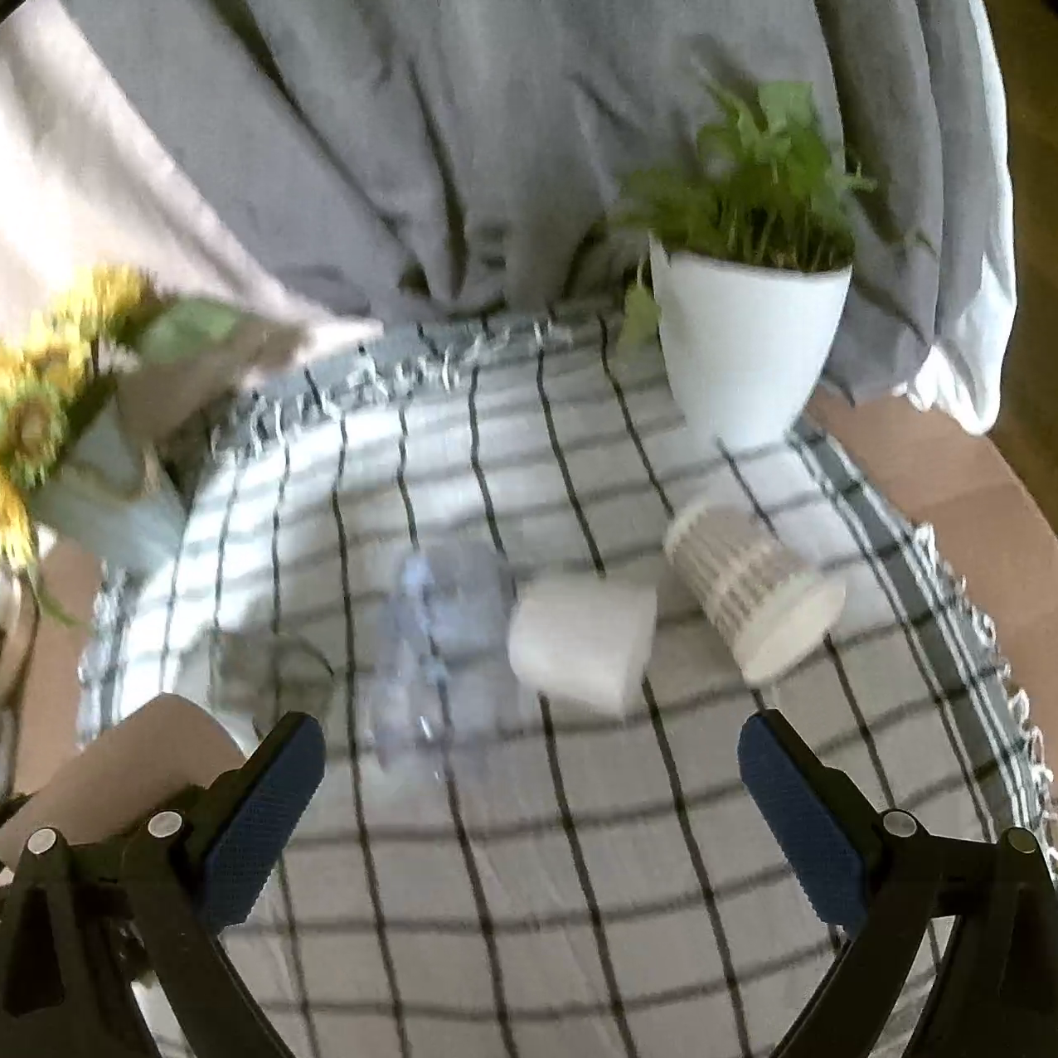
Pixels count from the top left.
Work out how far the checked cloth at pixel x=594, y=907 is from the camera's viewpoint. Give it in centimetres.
around 21 centimetres
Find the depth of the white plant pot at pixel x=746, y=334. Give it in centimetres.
around 27 centimetres
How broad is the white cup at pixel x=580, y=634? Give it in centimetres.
around 7 centimetres
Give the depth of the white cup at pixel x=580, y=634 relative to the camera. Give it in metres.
around 0.23 metres
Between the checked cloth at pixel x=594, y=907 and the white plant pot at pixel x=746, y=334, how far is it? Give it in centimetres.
around 33 centimetres
